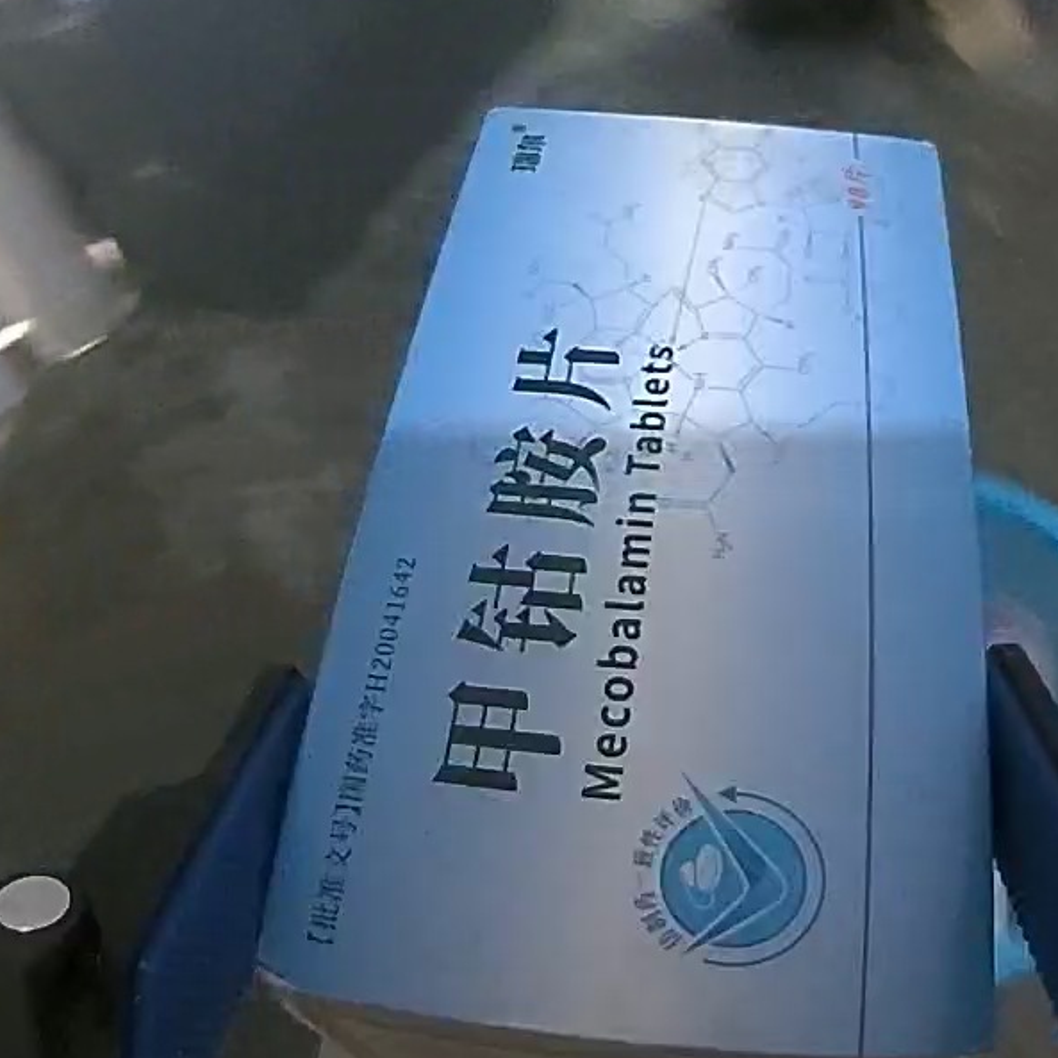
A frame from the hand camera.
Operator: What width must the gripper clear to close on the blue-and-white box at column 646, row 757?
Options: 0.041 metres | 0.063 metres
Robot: 0.063 metres
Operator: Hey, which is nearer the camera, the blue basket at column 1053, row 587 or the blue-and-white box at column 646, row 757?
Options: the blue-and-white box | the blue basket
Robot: the blue-and-white box
